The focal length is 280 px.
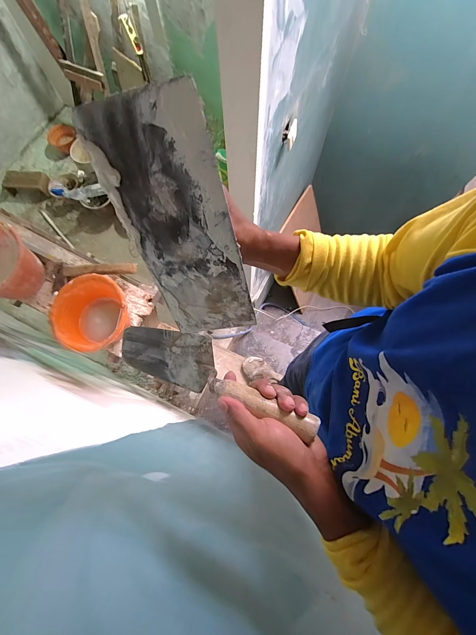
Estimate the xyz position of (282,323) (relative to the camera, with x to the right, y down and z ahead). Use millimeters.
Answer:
(417, 60, 2634)

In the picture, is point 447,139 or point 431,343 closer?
point 431,343

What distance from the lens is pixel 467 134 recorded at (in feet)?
5.169

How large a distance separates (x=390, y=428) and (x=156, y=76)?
2681 mm

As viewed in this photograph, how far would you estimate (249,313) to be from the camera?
1.211ft

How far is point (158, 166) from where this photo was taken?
9.91 inches

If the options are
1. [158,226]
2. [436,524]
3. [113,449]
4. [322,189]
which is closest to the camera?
[436,524]

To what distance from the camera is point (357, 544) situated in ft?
0.926

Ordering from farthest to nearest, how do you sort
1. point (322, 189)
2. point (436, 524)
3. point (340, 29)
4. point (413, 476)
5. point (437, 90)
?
point (322, 189)
point (437, 90)
point (340, 29)
point (413, 476)
point (436, 524)

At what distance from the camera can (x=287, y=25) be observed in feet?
2.298

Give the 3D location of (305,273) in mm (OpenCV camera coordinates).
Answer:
(94, -62, 396)

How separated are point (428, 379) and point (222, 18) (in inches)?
31.41

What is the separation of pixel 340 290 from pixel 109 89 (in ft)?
8.691

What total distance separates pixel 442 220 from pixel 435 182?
2.050 metres

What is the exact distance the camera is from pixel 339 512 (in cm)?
29.5

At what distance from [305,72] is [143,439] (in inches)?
54.61

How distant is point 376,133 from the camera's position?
1772mm

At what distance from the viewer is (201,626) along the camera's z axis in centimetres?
30.0

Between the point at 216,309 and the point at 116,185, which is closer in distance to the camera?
the point at 116,185

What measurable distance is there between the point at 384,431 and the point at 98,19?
2799mm

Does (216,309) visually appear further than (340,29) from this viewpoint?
No

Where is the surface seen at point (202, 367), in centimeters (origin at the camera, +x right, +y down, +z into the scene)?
(-5.2, 7.2, 41.0)

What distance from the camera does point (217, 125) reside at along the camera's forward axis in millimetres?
2320
